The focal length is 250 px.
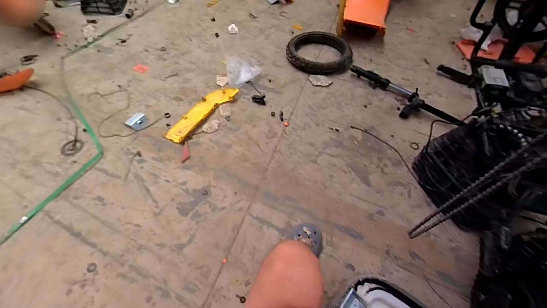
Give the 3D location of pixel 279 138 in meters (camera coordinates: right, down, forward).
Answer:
(0.026, -0.071, 1.105)

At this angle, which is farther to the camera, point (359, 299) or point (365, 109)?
point (365, 109)

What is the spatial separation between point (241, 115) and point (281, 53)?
555mm

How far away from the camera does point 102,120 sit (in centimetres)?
114.1

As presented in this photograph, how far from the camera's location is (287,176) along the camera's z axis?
0.992 m

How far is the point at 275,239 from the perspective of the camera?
0.847 meters

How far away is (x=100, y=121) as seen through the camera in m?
1.139

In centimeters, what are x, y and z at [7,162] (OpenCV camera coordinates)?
(-107.8, 3.3, 100.2)

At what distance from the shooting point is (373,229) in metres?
0.873

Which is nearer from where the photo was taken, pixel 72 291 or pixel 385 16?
pixel 72 291

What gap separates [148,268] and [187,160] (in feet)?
1.367

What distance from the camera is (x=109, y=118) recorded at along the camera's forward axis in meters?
1.150

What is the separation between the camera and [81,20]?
5.307ft

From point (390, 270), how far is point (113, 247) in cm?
90.6

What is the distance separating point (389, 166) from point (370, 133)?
0.584 feet

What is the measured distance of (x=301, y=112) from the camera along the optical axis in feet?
3.956

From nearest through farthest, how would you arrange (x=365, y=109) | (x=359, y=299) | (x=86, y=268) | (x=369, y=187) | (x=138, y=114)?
(x=359, y=299) < (x=86, y=268) < (x=369, y=187) < (x=138, y=114) < (x=365, y=109)

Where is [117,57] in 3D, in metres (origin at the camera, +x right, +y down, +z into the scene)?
(-0.907, -0.562, 1.436)

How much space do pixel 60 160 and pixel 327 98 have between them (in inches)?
48.09

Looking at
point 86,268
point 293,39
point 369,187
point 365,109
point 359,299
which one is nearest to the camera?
point 359,299

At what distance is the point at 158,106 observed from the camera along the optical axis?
1201 millimetres

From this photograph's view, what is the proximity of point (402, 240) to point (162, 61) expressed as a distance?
145.8 cm

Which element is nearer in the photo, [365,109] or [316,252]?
[316,252]
